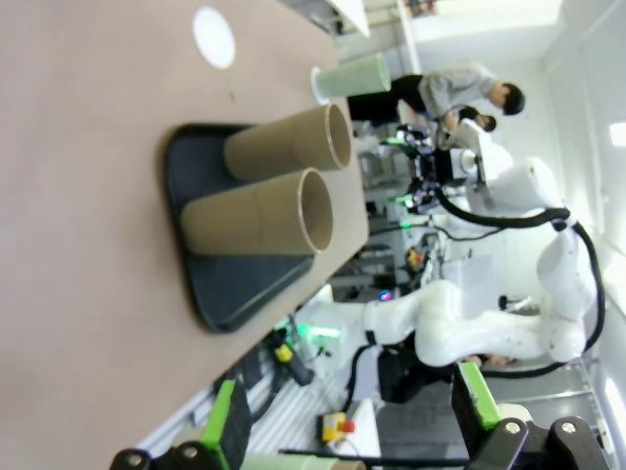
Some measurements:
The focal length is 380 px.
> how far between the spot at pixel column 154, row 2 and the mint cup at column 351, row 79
~0.504 m.
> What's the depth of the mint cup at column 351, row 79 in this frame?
~0.801 m.
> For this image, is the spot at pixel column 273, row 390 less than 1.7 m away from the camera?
Yep.
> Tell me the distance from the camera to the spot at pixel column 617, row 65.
~2.462 m.
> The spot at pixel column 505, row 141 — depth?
~4.433 m.
